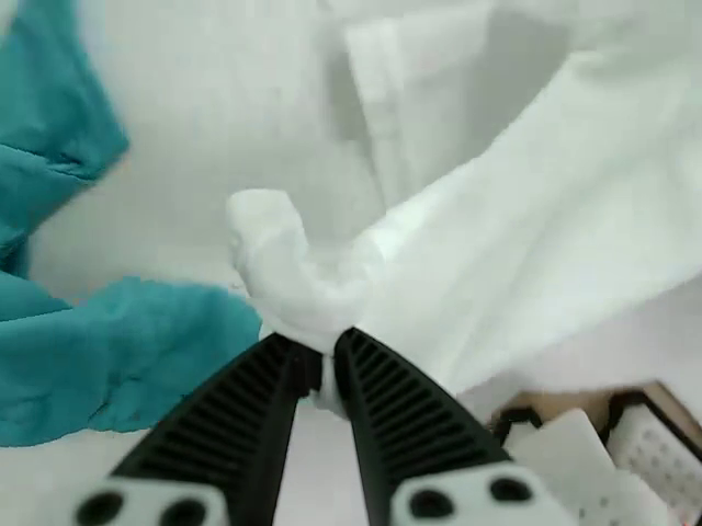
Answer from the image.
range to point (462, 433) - 8.9 centimetres
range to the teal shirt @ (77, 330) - 21.9 centimetres
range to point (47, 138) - 23.5 centimetres
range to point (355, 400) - 10.3 centimetres
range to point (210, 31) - 22.5 centimetres
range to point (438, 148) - 22.5 centimetres
